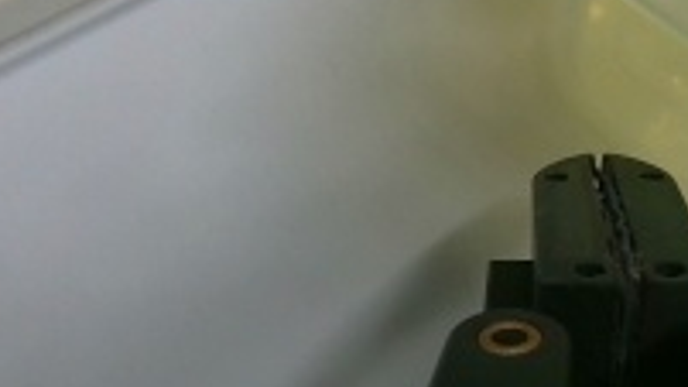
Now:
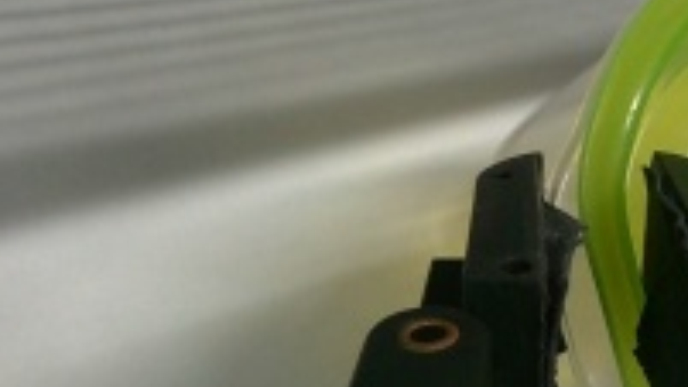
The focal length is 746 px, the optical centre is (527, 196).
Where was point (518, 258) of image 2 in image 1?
on the gripper
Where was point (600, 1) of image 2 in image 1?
out of view
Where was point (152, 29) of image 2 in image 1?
out of view
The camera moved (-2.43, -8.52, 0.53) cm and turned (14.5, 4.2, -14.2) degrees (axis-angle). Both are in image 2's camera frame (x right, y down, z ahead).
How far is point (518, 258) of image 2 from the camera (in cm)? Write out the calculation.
Same point in image 1: it moves with the camera, so can't triangulate
Depth ≈ 8.1 cm
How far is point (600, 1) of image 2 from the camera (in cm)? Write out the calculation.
Same point in image 1: out of view, so can't triangulate
Depth ≈ 26.9 cm
